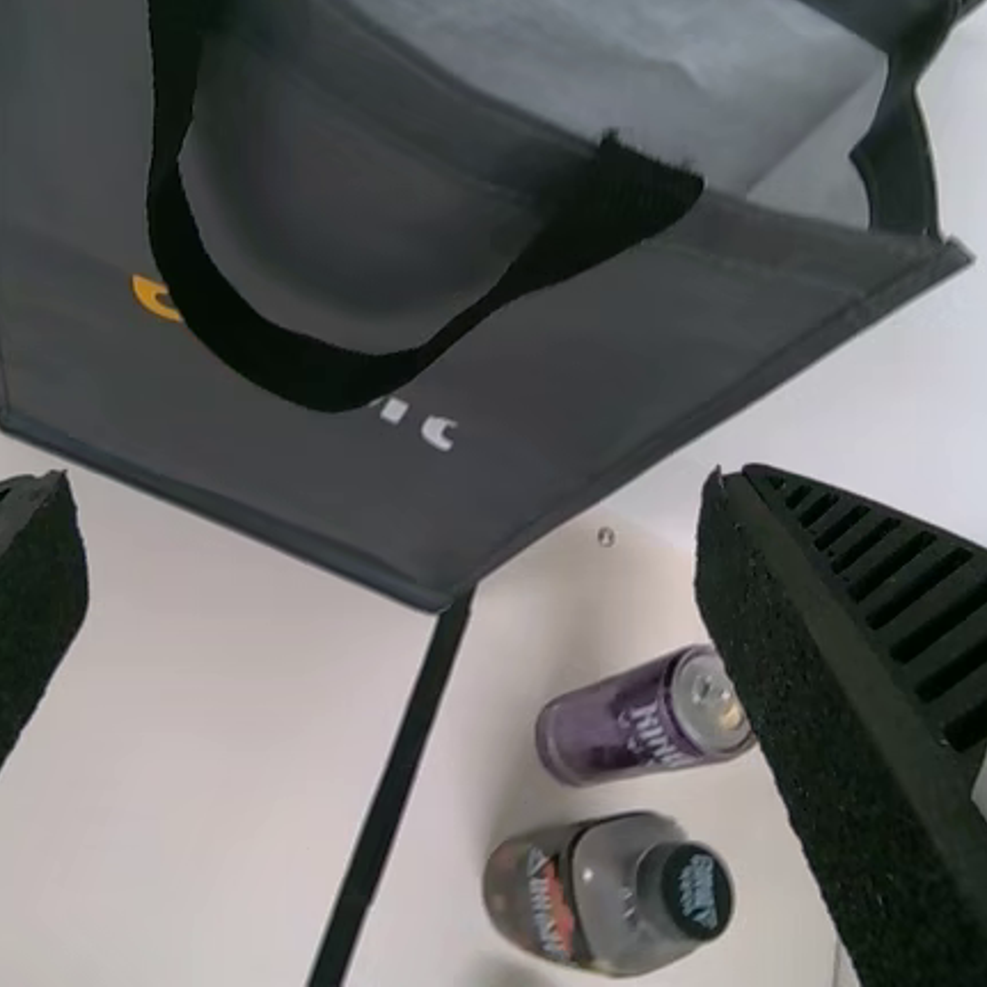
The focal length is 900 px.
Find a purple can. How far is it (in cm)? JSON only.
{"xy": [669, 713], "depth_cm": 43.4}
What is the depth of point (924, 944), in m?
0.061
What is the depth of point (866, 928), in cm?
7.0
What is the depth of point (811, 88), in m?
0.335
